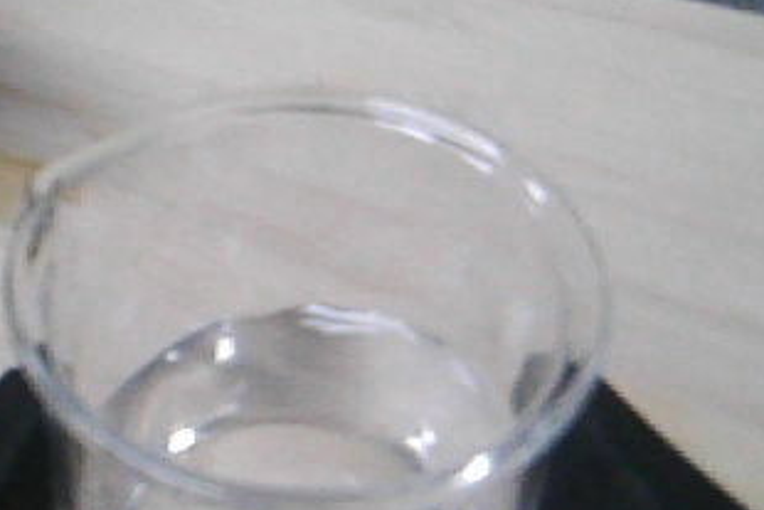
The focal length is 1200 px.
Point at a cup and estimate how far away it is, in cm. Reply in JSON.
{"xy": [309, 319], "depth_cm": 13.0}
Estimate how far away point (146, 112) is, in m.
0.258
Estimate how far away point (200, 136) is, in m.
0.119
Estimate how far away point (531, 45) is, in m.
0.272
